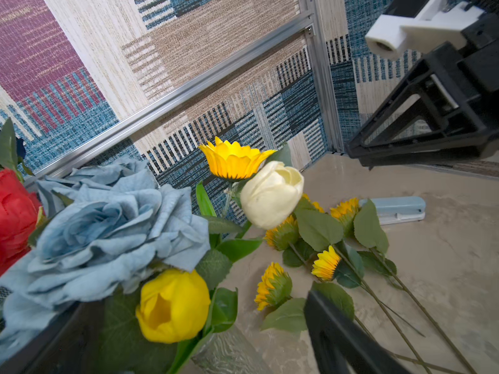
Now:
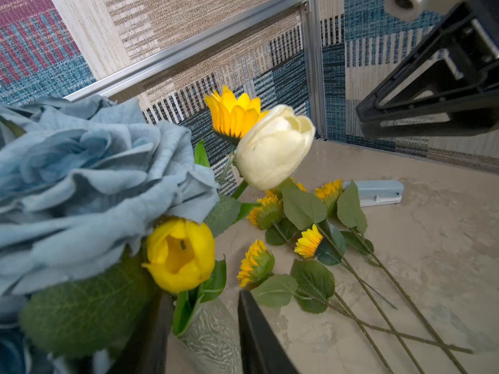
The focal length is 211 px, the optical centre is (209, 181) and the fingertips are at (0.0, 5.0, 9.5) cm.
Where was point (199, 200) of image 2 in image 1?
[191, 250]
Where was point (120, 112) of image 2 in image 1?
[134, 181]
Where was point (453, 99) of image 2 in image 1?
[424, 141]
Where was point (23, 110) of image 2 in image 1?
[67, 182]
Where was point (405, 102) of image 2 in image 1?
[386, 142]
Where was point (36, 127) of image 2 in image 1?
[75, 198]
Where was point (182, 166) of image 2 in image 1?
[179, 220]
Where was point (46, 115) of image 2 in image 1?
[81, 189]
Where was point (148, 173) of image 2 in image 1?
[148, 233]
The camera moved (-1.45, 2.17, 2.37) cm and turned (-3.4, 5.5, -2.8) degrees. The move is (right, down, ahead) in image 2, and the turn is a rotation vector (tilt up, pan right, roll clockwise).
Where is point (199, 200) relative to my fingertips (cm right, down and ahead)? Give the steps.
In image 1: (191, 250)
Lens distortion: small, but non-square pixels can throw off triangulation
Estimated depth ≈ 8.0 cm
Right of the camera = (x - centre x) × depth / focal length = (199 - 209) × 8.0 / 211 = -0.4 cm
Down from the camera = (y - centre y) × depth / focal length = (200 - 181) × 8.0 / 211 = 0.7 cm
From the fingertips = (right, down, depth) - fingertips = (-0.4, 0.7, 8.0) - (0.0, 5.0, 9.5) = (-0.4, -4.3, -1.5) cm
If I closed now, would that point be between the fingertips? no
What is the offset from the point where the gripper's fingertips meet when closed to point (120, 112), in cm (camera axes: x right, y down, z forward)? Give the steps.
In image 1: (134, 181)
Lens distortion: small, but non-square pixels can throw off triangulation
Estimated depth ≈ 9.8 cm
Right of the camera ≈ -4.1 cm
Down from the camera ≈ -3.0 cm
From the fingertips = (right, down, depth) - fingertips = (-4.1, -3.0, 9.8) - (0.0, 5.0, 9.5) = (-4.1, -8.0, 0.3) cm
If I closed now, would that point be between the fingertips? no
